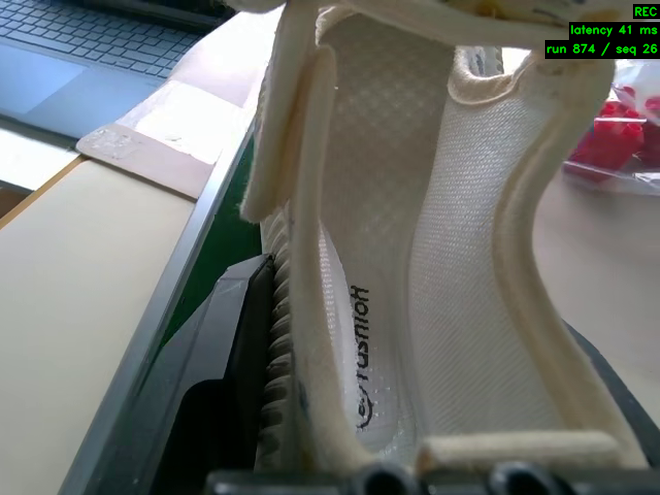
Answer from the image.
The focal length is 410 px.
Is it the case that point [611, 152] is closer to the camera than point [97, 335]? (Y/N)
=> N
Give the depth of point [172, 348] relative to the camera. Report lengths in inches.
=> 3 inches
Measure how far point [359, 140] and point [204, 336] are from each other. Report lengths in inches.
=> 3 inches
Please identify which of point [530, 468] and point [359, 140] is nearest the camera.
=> Point [530, 468]
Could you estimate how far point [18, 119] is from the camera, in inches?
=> 12 inches
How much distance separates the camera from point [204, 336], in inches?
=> 3 inches
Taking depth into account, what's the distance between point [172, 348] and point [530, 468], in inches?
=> 2 inches
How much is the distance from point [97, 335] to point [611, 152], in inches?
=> 12 inches
